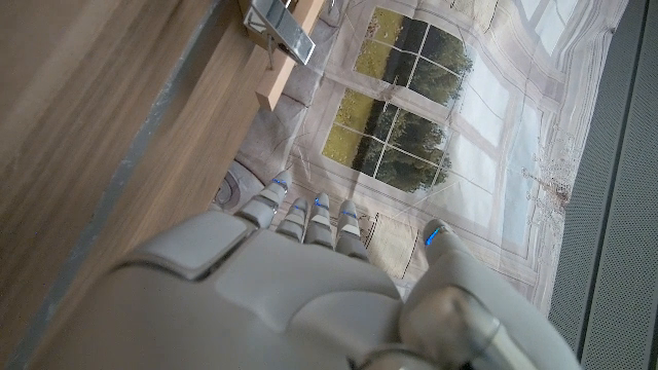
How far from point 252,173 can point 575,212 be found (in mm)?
1679

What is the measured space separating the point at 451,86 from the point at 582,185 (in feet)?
4.456

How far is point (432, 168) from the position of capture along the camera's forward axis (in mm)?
505

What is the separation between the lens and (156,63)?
17.0 centimetres

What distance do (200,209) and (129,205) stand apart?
18.7cm

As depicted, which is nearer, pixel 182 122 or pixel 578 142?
pixel 182 122

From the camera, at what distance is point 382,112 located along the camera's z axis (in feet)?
1.638

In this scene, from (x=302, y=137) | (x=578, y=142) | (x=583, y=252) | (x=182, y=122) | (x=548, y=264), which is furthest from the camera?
(x=583, y=252)

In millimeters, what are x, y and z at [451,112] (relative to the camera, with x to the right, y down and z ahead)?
(262, -165, 506)

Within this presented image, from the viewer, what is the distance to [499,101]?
58.1 centimetres

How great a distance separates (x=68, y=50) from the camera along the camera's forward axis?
11.5 centimetres

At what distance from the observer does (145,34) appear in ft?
0.496

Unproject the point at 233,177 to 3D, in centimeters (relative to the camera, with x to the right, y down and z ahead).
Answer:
(-20.2, -3.0, 46.4)

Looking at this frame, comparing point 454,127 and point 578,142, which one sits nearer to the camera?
point 454,127

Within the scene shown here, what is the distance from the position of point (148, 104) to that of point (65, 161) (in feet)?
0.214

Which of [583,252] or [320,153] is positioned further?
[583,252]

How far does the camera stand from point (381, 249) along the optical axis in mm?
506

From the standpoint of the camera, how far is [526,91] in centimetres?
62.2

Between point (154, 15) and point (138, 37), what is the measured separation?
0.72 inches

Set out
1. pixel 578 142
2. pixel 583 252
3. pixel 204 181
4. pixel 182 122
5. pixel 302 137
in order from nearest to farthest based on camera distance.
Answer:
pixel 182 122 → pixel 204 181 → pixel 302 137 → pixel 578 142 → pixel 583 252

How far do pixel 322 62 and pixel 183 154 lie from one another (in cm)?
36.7

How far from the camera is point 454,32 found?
51.4 centimetres

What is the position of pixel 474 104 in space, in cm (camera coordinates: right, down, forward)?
(32.9, -19.2, 53.3)
